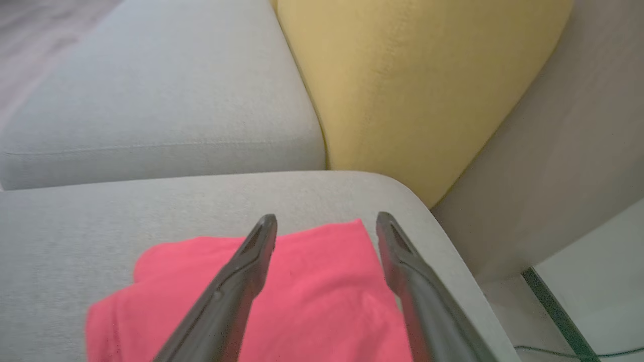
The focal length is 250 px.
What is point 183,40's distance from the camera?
61.1 cm

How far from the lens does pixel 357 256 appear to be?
9.12 inches

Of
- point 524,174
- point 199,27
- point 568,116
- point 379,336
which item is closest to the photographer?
point 379,336

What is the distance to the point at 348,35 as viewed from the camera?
0.404 metres

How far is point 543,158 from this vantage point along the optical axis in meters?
0.417

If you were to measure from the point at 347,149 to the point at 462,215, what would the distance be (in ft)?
1.165

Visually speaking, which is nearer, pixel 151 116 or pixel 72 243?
pixel 72 243

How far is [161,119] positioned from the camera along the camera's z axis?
41.4cm

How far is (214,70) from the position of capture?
52.7 centimetres

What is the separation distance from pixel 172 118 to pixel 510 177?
635 millimetres

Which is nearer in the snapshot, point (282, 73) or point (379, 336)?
point (379, 336)

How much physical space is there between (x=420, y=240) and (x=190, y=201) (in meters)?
0.284

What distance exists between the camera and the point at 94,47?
21.77 inches

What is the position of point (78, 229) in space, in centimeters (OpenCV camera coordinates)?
(-25.0, 2.9, 24.4)

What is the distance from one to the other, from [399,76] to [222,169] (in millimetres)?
318

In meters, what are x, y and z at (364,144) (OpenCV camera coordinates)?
(0.073, -0.101, 0.438)

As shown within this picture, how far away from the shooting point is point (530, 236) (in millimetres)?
530

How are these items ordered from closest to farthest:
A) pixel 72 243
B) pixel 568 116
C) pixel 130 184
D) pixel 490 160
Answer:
pixel 72 243, pixel 130 184, pixel 568 116, pixel 490 160

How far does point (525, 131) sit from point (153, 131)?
2.108 feet

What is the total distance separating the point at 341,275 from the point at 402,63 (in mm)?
292

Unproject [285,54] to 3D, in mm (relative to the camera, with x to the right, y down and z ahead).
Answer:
(-103, -404, 677)

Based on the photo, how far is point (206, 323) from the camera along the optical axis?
0.197ft

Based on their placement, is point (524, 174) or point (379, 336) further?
point (524, 174)
